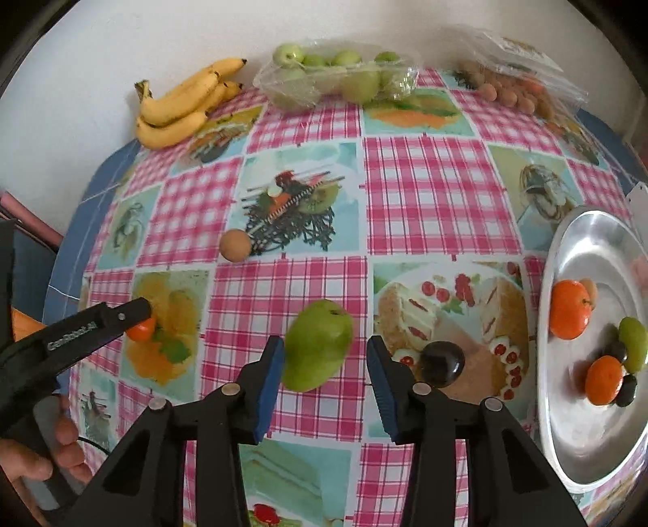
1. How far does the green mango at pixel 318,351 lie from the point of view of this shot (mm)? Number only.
101
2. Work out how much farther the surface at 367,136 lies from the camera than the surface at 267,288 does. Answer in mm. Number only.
29
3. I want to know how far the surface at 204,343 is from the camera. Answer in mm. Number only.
173
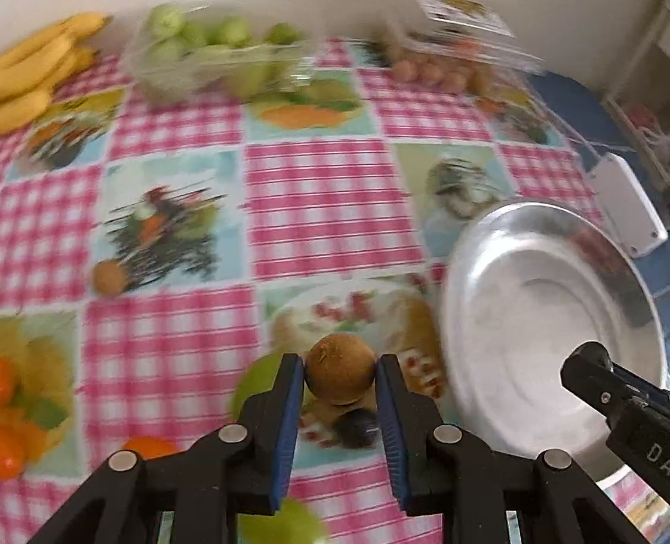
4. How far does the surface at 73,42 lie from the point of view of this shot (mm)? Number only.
254
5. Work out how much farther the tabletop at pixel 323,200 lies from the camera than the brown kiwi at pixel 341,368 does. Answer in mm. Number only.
157
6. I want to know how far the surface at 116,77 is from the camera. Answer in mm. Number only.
312
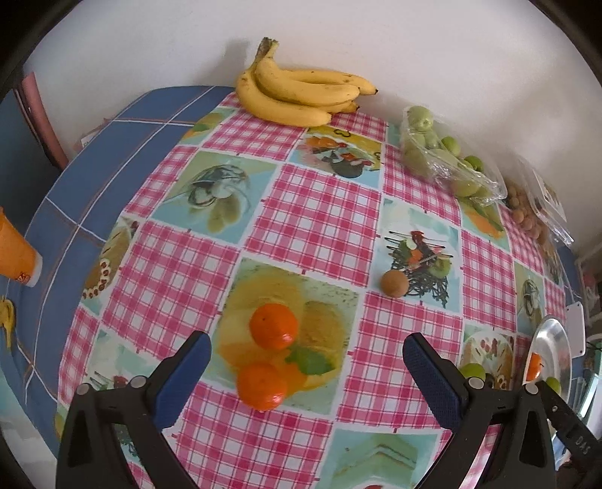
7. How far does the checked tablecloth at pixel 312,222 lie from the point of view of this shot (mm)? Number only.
232
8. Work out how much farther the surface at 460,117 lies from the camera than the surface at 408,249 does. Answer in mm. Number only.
45
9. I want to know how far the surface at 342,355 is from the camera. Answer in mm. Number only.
184
